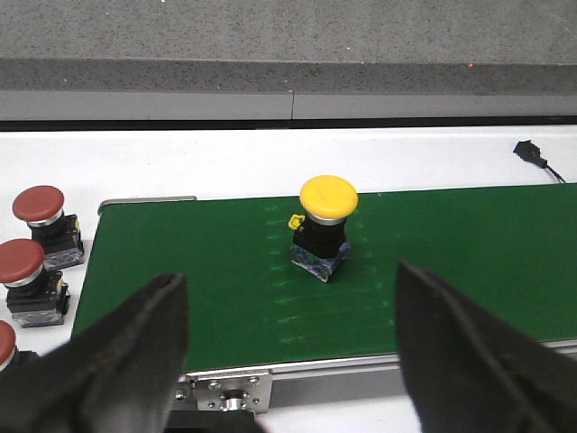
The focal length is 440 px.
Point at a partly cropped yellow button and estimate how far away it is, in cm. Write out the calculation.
Location: (329, 198)
Edges: (300, 197), (357, 197)
Apparent size = 357 - 300 = 57 px
Real size: about 3.7 cm
Depth = focal length * real size / apparent size = 440 * 3.7 / 57 = 28.6 cm
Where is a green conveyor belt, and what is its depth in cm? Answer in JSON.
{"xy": [501, 243], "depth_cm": 36.1}
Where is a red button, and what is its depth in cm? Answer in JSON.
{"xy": [37, 203], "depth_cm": 35.6}
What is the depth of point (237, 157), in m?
0.522
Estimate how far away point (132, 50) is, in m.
0.489
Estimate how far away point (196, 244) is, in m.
0.344
